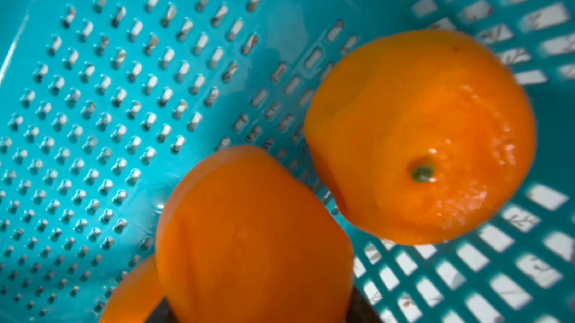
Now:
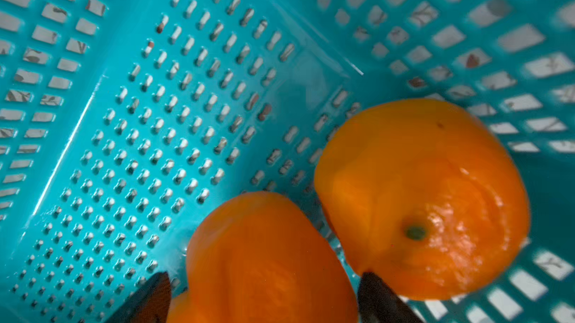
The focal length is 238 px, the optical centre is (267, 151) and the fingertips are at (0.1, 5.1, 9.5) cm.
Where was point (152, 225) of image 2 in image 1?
[117, 179]
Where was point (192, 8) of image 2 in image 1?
out of view
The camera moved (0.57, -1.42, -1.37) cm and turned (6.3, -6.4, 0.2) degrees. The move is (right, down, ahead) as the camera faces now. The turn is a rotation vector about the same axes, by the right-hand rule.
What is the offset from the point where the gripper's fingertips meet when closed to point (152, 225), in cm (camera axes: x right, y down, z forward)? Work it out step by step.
In image 1: (117, 179)
Lens distortion: small, but non-square pixels can throw off triangulation
Estimated depth ≈ 15.1 cm
Right of the camera ≈ -7.3 cm
Down from the camera ≈ 4.3 cm
From the fingertips = (right, down, depth) − fingertips = (-7.3, 4.3, 15.1) − (0.1, 5.1, 9.5) = (-7.4, -0.8, 5.6) cm
Between the fingers? no
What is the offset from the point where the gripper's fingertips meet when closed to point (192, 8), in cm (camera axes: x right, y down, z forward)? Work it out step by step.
In image 1: out of view, so can't triangulate
Estimated depth ≈ 12.5 cm
Right of the camera ≈ -3.9 cm
Down from the camera ≈ -7.0 cm
From the fingertips = (right, down, depth) − fingertips = (-3.9, -7.0, 12.5) − (0.1, 5.1, 9.5) = (-4.0, -12.1, 3.0) cm
Between the fingers? no
